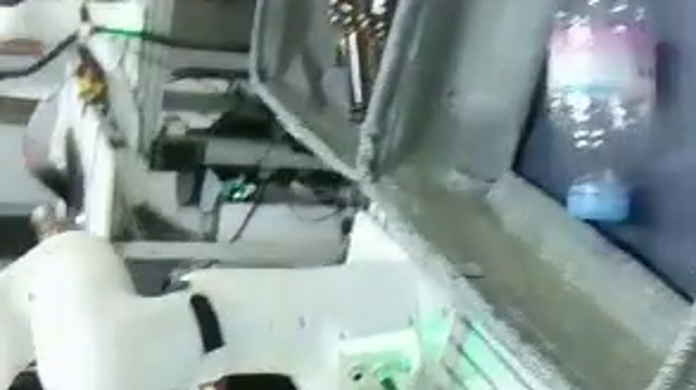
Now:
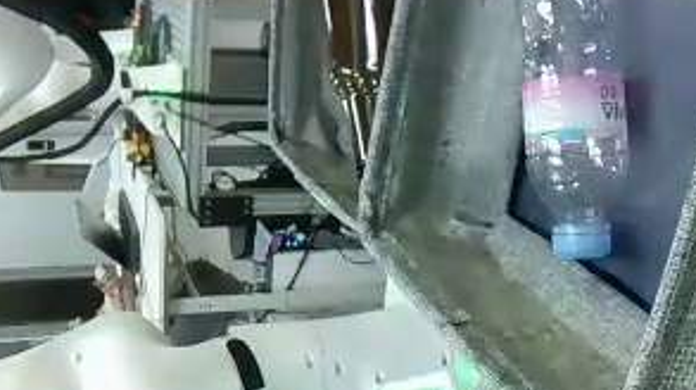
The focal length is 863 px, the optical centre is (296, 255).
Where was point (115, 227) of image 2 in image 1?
[60, 165]
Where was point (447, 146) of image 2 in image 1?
[453, 96]
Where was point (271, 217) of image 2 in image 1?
[222, 166]
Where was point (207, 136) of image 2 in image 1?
[165, 79]
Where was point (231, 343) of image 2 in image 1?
[195, 295]
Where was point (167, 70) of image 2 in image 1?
[127, 8]
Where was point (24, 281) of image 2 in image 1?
out of view
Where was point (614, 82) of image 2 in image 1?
[644, 42]
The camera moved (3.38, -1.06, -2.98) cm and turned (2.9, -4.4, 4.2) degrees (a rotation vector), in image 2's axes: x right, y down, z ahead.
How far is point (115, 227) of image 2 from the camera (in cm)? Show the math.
Same point in image 1: (60, 165)
Lens distortion: too large to triangulate
Estimated depth ~ 276.8 cm
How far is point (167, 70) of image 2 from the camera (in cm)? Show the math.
Same point in image 1: (127, 8)
Lens distortion: too large to triangulate
Estimated depth ~ 221.7 cm
